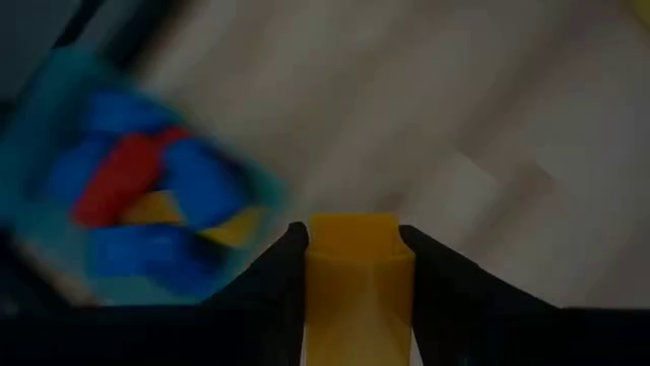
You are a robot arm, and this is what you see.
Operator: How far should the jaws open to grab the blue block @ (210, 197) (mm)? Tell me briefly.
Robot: Maybe 36 mm.
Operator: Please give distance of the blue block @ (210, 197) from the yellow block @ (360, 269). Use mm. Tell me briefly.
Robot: Looks like 145 mm.
